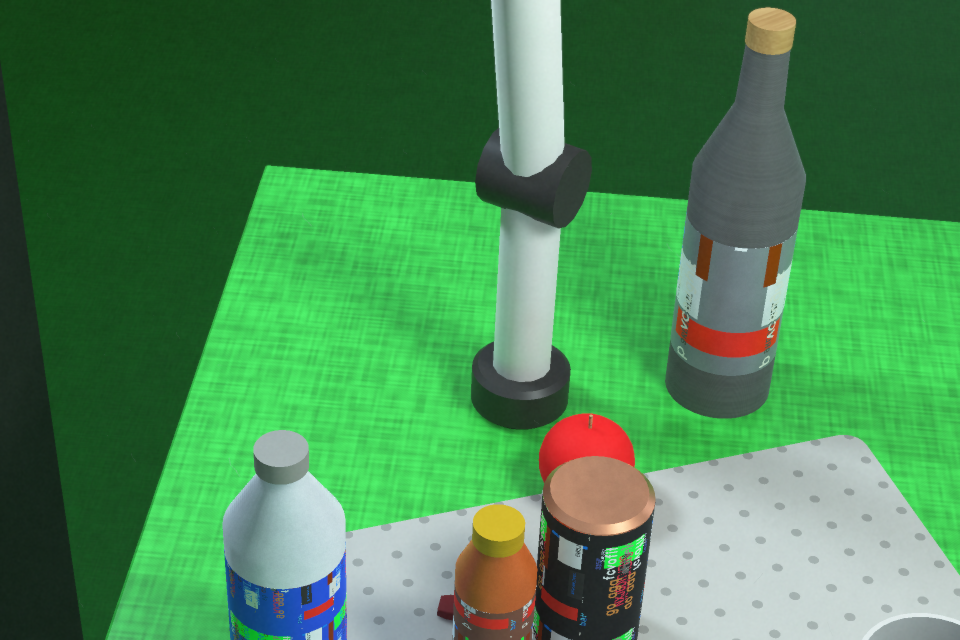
what's the real distance the bottle seen at [495, 579] to the can seen at [593, 550]
(Unit: inches) Answer in a sentence.
Answer: It comes to 2.3 in.
Tell me how far into the scene the spot at [69, 533] sits, measured from the camera. (Unit: inches) Answer in a sentence.
Answer: It's about 91.7 in away.
i need the depth for the bottle seen at [495, 579]
(Unit: inches) Tell me briefly.
Answer: Estimated at 41.2 in.
Tell me how far into the scene the spot at [529, 314] sits, measured from the camera. (Unit: inches) Tell me briefly.
Answer: Around 49.0 in.
How far off is the spot at [694, 311] from whoever took this picture? (Unit: inches) Tell me briefly.
Answer: Roughly 49.9 in from the viewpoint.
Need depth of the can seen at [593, 550] from the camera. (Unit: inches) Tell me briefly.
Answer: About 41.5 in from the camera.
